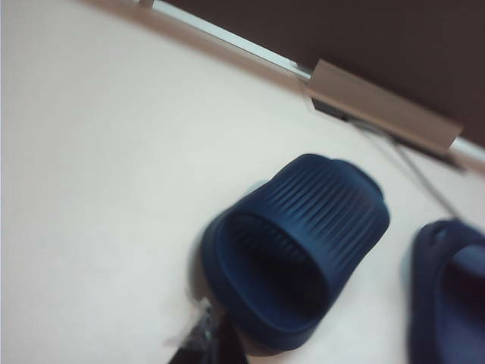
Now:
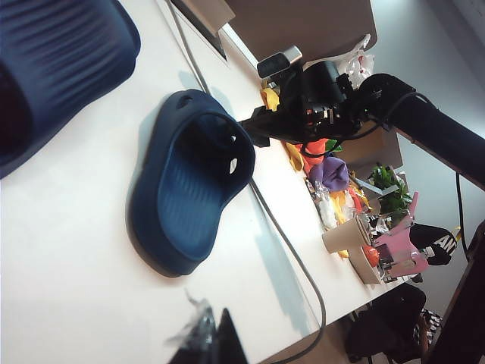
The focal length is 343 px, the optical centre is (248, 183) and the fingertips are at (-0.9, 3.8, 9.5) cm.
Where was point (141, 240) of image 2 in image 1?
out of view
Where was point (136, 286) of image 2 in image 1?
out of view
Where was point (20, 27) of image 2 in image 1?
[310, 219]
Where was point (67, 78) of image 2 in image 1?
[344, 248]
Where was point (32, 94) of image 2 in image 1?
[325, 267]
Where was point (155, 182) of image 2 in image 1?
[430, 326]
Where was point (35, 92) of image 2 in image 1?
[326, 265]
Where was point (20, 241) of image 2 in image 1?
out of view
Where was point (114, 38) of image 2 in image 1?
[370, 206]
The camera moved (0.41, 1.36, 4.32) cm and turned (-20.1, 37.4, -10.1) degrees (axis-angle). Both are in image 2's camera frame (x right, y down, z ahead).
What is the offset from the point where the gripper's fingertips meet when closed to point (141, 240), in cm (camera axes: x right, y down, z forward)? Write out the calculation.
Same point in image 1: out of view, so can't triangulate
Depth ≈ 27.2 cm
Right of the camera = (x − centre x) × depth ÷ focal length = (141 − 248) × 27.2 ÷ 343 = -8.5 cm
Down from the camera = (y − centre y) × depth ÷ focal length = (240 − 183) × 27.2 ÷ 343 = 4.5 cm
From the fingertips = (right, down, depth) − fingertips = (-8.5, 4.5, 27.2) − (-0.9, 3.8, 9.5) = (-7.6, 0.7, 17.7) cm
Between the fingers? no
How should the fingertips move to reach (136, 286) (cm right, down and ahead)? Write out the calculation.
Same point in image 1: out of view, so can't triangulate
Depth ≈ 25.7 cm
Right of the camera = (x − centre x) × depth ÷ focal length = (136 − 248) × 25.7 ÷ 343 = -8.4 cm
Down from the camera = (y − centre y) × depth ÷ focal length = (286 − 183) × 25.7 ÷ 343 = 7.7 cm
From the fingertips = (right, down, depth) − fingertips = (-8.4, 7.7, 25.7) − (-0.9, 3.8, 9.5) = (-7.5, 3.9, 16.2) cm
Between the fingers? no
